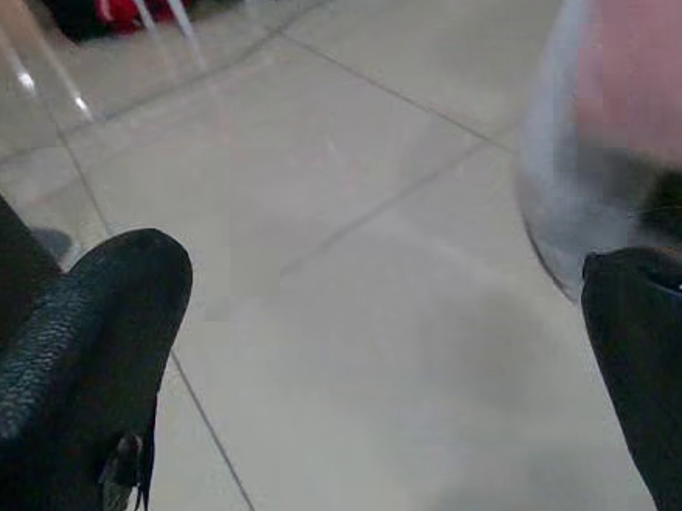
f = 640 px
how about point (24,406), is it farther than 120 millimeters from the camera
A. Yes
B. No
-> B
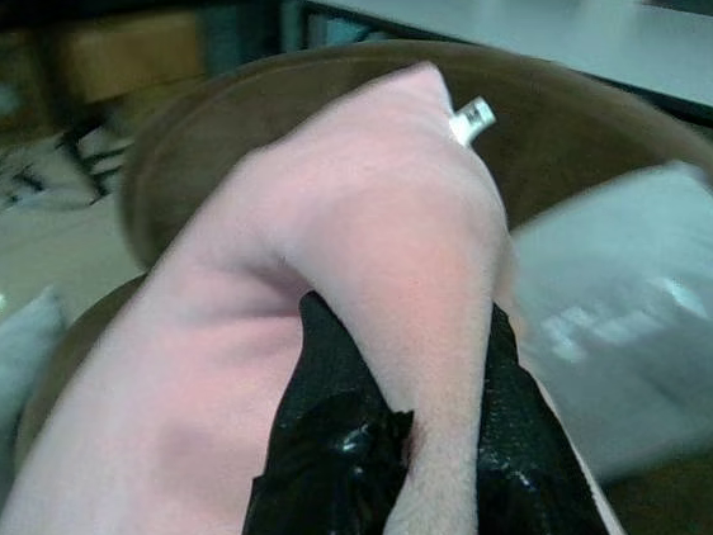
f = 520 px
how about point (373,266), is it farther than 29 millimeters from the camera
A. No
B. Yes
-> B
